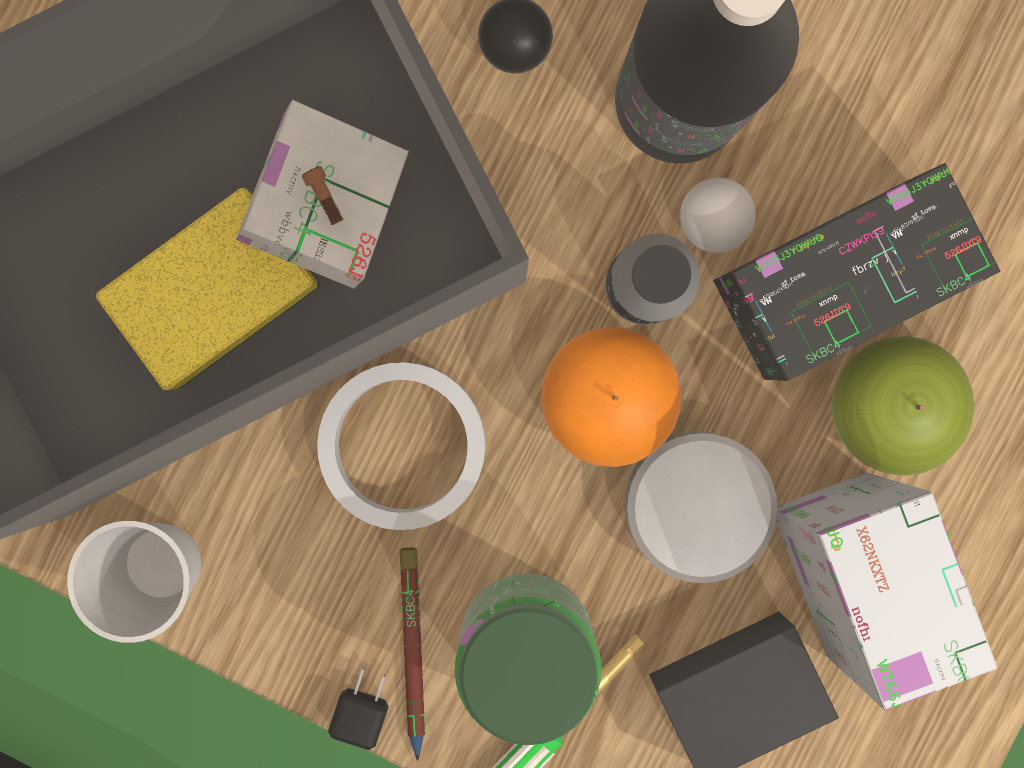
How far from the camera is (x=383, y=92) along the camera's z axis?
3.216 feet

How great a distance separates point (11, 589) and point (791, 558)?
0.94 metres

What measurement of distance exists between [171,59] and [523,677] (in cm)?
38.5

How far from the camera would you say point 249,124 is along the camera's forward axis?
0.98m

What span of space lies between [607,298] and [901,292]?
17.5cm

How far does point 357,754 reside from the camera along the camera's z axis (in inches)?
64.95

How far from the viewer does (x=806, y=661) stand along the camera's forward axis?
931 mm

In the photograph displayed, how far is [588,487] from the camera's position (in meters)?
0.99

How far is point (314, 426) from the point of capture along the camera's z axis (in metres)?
0.98

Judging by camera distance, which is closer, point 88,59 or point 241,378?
point 88,59

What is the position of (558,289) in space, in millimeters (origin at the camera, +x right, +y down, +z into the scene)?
(27, -55, 984)

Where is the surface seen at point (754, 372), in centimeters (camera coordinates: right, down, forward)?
(14.2, -0.7, 98.5)

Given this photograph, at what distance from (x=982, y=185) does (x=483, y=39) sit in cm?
30.3

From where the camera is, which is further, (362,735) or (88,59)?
(362,735)

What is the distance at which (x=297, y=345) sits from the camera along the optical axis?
98.2 cm

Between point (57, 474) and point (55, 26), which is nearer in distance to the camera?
point (55, 26)

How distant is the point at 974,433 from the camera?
3.233ft

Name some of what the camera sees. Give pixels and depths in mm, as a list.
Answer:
- plug [358,717]: 962 mm
- ball [717,215]: 941 mm
